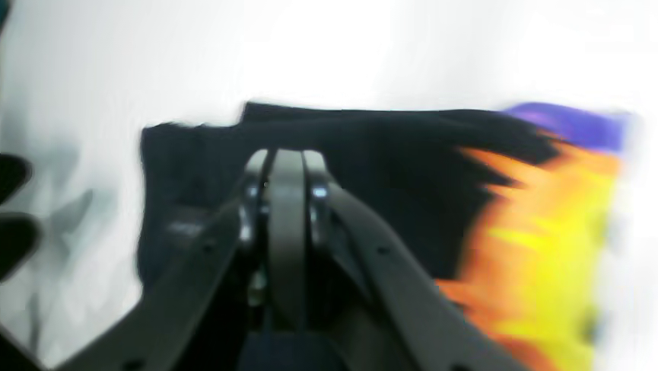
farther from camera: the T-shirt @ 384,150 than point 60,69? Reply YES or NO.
NO

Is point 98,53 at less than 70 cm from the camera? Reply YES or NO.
YES

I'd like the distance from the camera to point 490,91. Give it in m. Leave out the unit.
0.214

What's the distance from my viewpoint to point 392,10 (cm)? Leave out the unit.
24.8

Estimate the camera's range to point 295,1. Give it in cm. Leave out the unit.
28.5

